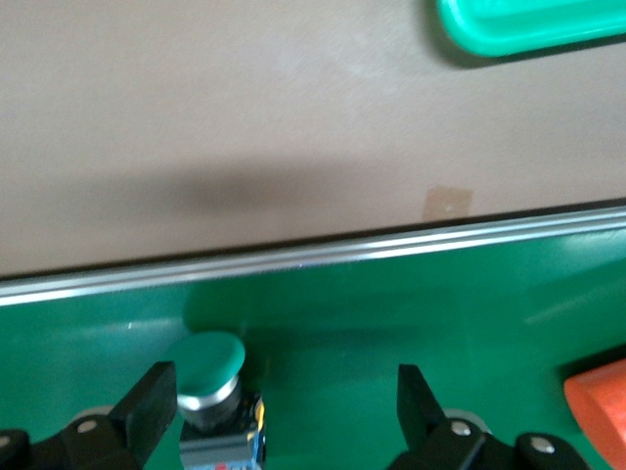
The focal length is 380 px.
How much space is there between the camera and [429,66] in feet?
0.703

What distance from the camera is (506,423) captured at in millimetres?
227

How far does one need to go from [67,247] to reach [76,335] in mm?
66

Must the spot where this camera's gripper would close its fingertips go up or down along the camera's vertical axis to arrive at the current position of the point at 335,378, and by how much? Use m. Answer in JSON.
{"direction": "down", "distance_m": 0.022}

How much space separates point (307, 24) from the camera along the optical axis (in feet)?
0.678

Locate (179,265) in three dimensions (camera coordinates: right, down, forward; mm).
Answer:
(-67, 15, 187)

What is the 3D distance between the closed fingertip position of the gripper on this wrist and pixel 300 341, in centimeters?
4.5

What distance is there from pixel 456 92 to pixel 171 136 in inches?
6.63

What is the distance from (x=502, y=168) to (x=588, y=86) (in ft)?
0.214

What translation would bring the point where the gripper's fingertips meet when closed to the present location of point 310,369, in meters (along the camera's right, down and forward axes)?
(0.008, 0.016, 0.051)

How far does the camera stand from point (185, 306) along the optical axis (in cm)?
19.8

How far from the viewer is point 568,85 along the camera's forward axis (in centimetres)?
21.9

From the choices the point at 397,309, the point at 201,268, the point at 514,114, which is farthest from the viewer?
the point at 514,114

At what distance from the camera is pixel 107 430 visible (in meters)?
0.105

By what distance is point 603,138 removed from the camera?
0.229 m

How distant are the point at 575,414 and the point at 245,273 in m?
0.212

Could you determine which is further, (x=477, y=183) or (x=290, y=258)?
(x=477, y=183)

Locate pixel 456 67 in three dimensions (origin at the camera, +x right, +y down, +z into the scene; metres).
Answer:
(0.080, -0.097, 0.214)

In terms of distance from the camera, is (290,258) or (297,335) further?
(297,335)

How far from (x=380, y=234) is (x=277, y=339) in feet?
0.302

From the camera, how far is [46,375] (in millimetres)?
213

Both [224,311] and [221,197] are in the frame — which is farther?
[221,197]

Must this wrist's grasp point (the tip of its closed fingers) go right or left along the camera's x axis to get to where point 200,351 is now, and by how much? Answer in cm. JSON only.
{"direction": "left", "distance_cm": 4.9}

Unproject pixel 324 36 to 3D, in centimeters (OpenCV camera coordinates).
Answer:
(0.5, -11.1, 20.9)

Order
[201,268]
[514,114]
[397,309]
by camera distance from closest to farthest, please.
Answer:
[201,268]
[397,309]
[514,114]

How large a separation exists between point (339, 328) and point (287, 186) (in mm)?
90

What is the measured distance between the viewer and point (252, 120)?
221 mm
